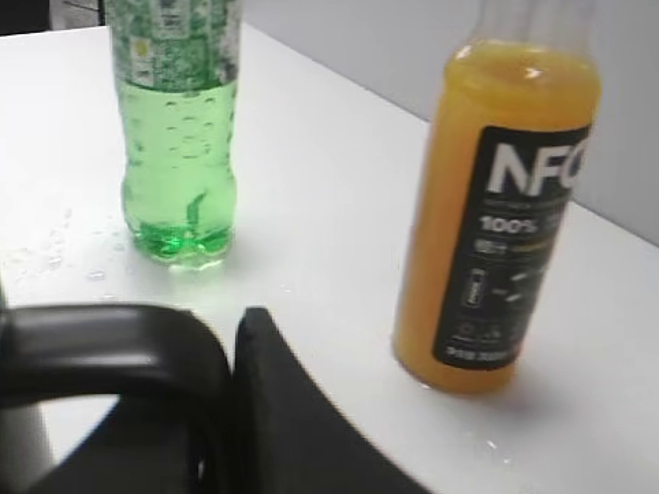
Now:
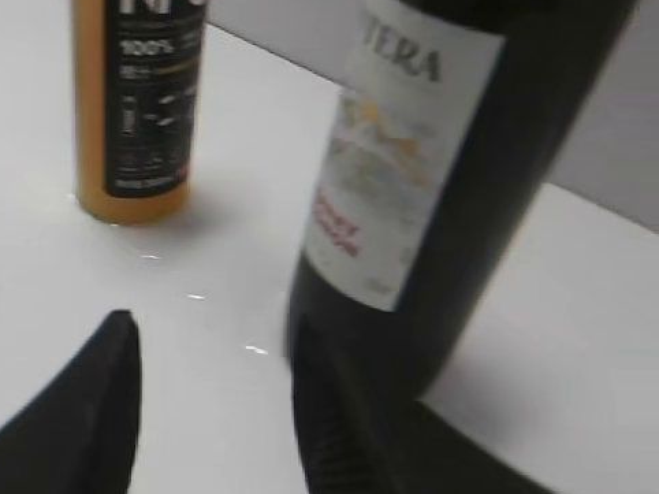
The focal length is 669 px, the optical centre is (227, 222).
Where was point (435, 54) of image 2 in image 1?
out of view
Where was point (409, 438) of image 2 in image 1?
on the gripper
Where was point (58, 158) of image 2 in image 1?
[370, 299]
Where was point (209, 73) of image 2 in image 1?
hidden
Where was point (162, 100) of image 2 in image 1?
[514, 277]
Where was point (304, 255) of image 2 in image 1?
out of view
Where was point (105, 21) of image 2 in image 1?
[468, 196]
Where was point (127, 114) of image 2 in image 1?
[474, 286]
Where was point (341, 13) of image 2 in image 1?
out of view
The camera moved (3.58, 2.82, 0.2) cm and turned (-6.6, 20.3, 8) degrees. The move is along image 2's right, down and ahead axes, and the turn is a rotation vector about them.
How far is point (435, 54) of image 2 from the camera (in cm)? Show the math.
Match in image 1: out of view, so can't triangulate
Depth by eye ≈ 14.8 cm
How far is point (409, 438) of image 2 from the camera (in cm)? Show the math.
Match in image 1: it moves with the camera, so can't triangulate
Depth by eye ≈ 8.0 cm
